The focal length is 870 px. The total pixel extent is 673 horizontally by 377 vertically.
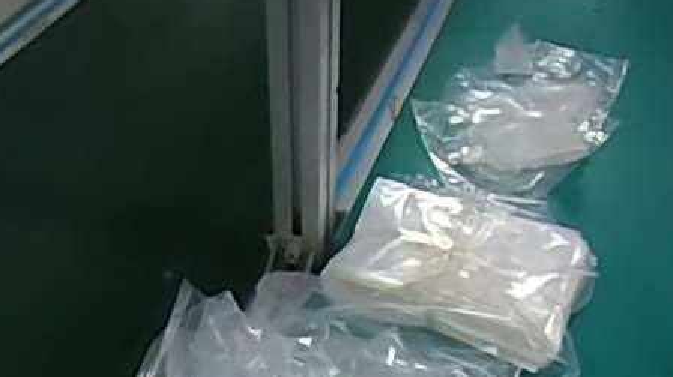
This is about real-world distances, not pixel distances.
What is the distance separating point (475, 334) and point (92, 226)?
1.149 feet

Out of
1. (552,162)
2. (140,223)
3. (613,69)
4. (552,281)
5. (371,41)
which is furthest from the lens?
(371,41)

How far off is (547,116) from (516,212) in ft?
0.575

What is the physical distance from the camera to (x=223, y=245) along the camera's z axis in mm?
765

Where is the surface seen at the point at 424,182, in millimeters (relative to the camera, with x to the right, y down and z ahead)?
(84, -6, 833)

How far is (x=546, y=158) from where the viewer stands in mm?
842

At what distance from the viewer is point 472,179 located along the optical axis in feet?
2.755

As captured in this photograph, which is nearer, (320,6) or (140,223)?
(320,6)

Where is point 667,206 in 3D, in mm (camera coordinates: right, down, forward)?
(331, 18, 867)

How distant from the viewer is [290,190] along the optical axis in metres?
0.696

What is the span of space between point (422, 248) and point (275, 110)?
0.165 meters

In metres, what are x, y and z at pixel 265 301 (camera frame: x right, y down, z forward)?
(-0.051, 0.080, 0.621)

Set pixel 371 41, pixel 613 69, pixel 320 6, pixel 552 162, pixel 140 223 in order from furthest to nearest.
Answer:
pixel 371 41 > pixel 613 69 > pixel 552 162 > pixel 140 223 > pixel 320 6

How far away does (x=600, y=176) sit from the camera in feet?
2.820

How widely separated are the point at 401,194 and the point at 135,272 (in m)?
0.239

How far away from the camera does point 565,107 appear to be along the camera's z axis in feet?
2.878

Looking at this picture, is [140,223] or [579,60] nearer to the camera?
[140,223]

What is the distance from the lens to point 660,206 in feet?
2.833

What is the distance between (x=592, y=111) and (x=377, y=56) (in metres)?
0.719

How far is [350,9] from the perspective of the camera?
1505mm

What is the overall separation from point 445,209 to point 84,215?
319mm

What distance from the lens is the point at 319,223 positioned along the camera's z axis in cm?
70.5

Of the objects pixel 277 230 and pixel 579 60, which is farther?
pixel 579 60
